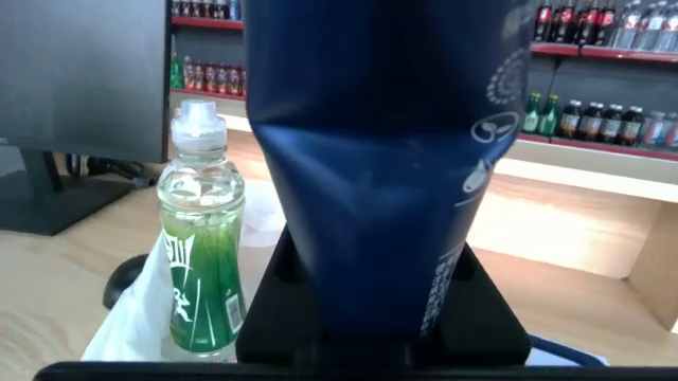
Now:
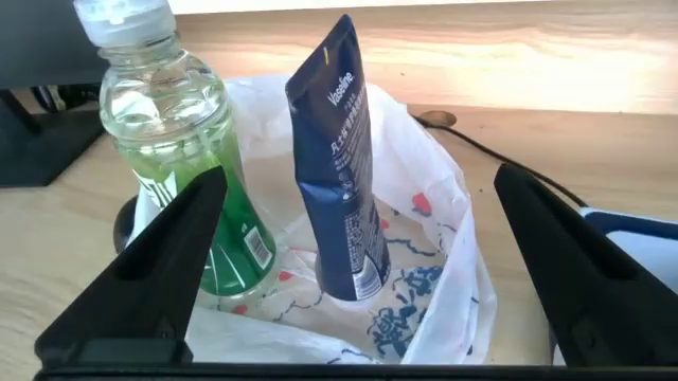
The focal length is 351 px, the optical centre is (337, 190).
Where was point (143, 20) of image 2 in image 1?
[211, 137]
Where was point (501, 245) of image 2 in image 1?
hidden
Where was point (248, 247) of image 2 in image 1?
[227, 310]
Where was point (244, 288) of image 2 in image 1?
[212, 347]
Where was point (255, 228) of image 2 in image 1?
[236, 295]
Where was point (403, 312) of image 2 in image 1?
out of view
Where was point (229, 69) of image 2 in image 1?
[239, 170]
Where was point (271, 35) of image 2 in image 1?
hidden
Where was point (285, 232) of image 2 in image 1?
hidden
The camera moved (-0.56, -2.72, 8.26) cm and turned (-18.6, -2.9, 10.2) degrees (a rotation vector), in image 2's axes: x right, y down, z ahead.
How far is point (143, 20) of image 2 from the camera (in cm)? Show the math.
Same point in image 1: (211, 137)
Lens distortion: small
With the camera's turn undone = (211, 137) rotated by (18.6, 2.9, -10.2) degrees = (201, 38)
Parallax in x = 201 − 143 = 58 px
Pixels from centre = 201 − 337 = -136 px
Depth = (focal length × move right − pixels from centre × move ahead) / parallax = (351 × (-0.56) − (-136) × 8.26) / 58 = (-196.56 − (-1123.36)) / 58 = 926.8 / 58 = 16.0 cm
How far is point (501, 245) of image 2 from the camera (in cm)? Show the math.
Same point in image 1: hidden, so can't triangulate
Depth by eye ≈ 31.8 cm
